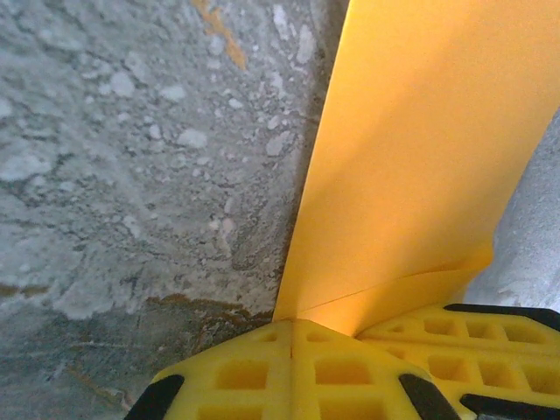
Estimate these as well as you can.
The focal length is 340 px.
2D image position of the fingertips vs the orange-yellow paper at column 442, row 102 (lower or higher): Lower
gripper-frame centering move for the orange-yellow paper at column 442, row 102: Right 3.5 centimeters and up 6.0 centimeters
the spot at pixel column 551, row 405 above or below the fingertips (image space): Below
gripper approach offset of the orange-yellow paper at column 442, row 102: 1.3 centimeters
